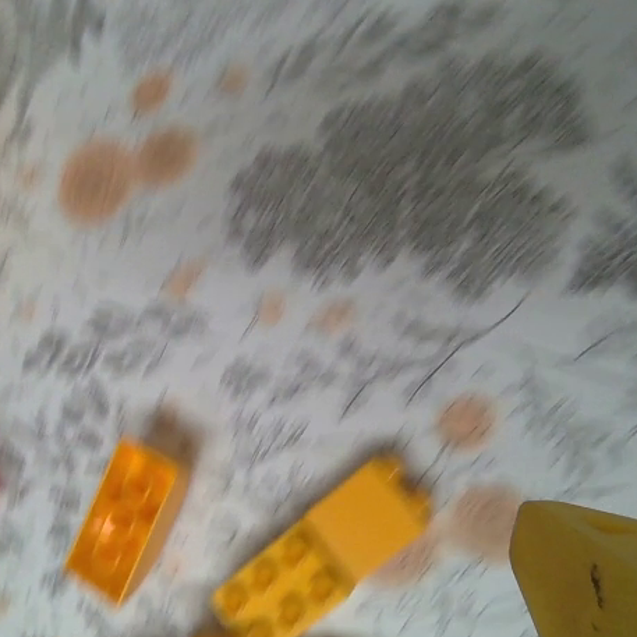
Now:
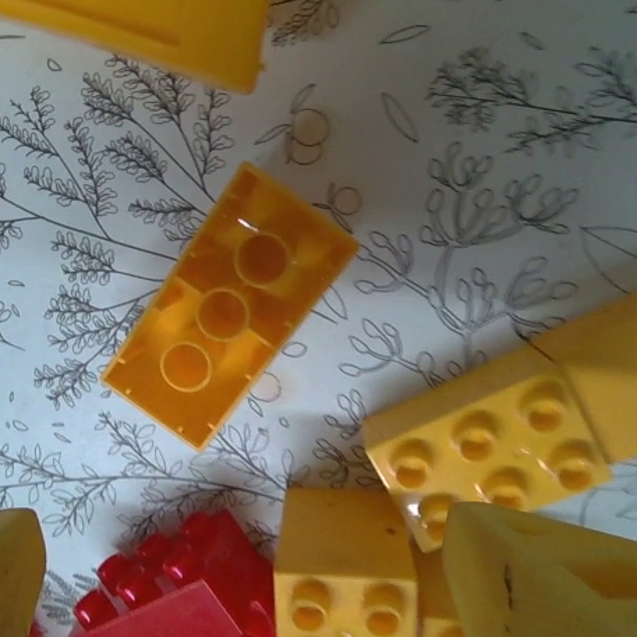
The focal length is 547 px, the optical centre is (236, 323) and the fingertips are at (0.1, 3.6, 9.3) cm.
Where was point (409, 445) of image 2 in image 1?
[232, 587]
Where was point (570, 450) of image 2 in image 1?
[320, 574]
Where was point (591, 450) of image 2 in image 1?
[332, 572]
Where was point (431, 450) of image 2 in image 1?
[243, 589]
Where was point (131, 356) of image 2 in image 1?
[78, 552]
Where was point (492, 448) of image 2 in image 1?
[276, 581]
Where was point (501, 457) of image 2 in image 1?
[282, 587]
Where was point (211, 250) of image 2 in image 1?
[110, 488]
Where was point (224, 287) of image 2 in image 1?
[119, 508]
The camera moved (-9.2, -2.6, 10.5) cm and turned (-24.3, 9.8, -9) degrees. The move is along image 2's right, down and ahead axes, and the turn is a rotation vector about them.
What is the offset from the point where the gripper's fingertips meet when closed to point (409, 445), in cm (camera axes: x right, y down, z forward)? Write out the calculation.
Match in image 1: (232, 587)
Lens distortion: small
Corrected for the turn = (232, 587) rotated by (24.3, -9.8, 9) degrees = (121, 329)
Disparity in x = 121 - 409 = -288 px
Pixels from centre = 121 - 236 = -115 px
Depth = (focal length × move right - pixels from centre × move ahead) / disparity = (547 × (-9.2) - (-115) × 10.5) / (-288) = (-5032.4 - (-1207.5)) / (-288) = -3824.9 / (-288) = 13.3 cm
Right of the camera = (x - centre x) × depth / focal length = (409 - 236) × 13.3 / 547 = 4.2 cm
Down from the camera = (y - centre y) × depth / focal length = (445 - 323) × 13.3 / 547 = 3.0 cm
Offset = (right, down, depth) - fingertips = (4.2, 3.0, 13.3) - (0.1, 3.6, 9.3) = (4.1, -0.6, 4.0) cm
Between the fingers? no
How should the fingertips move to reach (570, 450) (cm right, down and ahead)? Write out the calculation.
Match in image 1: (320, 574)
Lens distortion: small
Corrected for the turn = (320, 574) rotated by (24.3, -9.8, 9) degrees = (202, 328)
Disparity in x = 202 - 570 = -368 px
Pixels from centre = 202 - 236 = -34 px
Depth = (focal length × move right - pixels from centre × move ahead) / disparity = (547 × (-9.2) - (-34) × 10.5) / (-368) = (-5032.4 - (-357)) / (-368) = -4675.4 / (-368) = 12.7 cm
Right of the camera ≈ 7.9 cm
Down from the camera ≈ 3.0 cm
Offset = (right, down, depth) - fingertips = (7.9, 3.0, 12.7) - (0.1, 3.6, 9.3) = (7.8, -0.6, 3.4) cm
Between the fingers? no
